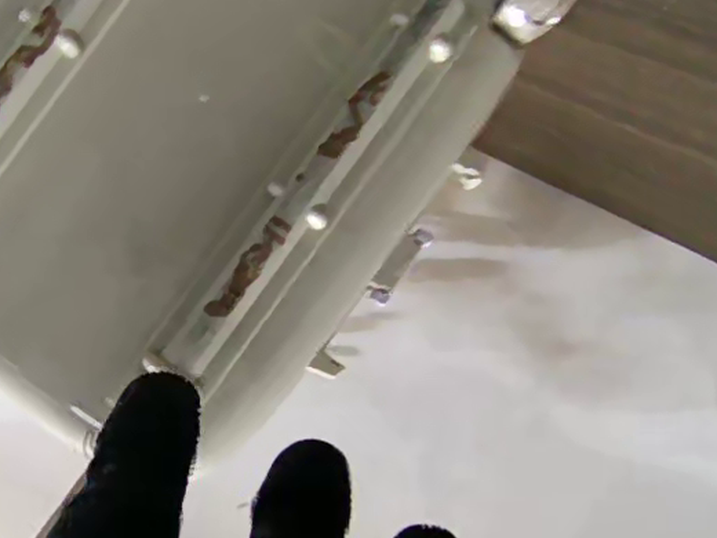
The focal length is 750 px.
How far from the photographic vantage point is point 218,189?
0.257 metres

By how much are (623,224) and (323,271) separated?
29.7cm

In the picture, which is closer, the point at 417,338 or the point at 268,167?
the point at 268,167

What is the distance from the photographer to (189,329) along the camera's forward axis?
0.819 ft

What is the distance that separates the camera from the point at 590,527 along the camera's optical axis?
1.457 ft

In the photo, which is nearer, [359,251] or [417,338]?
[359,251]

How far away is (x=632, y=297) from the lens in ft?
1.578

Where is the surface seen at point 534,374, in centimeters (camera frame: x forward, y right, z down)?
(48.0, 10.2, 6.4)

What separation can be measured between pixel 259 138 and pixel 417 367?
27.0cm

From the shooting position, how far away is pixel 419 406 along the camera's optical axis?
19.24 inches

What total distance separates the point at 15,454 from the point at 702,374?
46.7cm

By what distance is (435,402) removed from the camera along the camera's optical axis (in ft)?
1.599

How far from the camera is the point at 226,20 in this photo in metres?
0.260

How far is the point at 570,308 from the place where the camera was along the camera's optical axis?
48.7cm

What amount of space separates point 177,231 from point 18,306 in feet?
0.198

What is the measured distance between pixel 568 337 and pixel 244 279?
0.930 feet

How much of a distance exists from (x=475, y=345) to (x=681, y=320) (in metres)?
0.115

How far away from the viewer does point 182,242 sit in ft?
0.833

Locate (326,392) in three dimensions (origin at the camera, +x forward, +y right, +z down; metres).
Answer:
(0.505, -0.024, 0.082)

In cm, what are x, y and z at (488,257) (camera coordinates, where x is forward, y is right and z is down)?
(50.8, 8.0, -0.7)
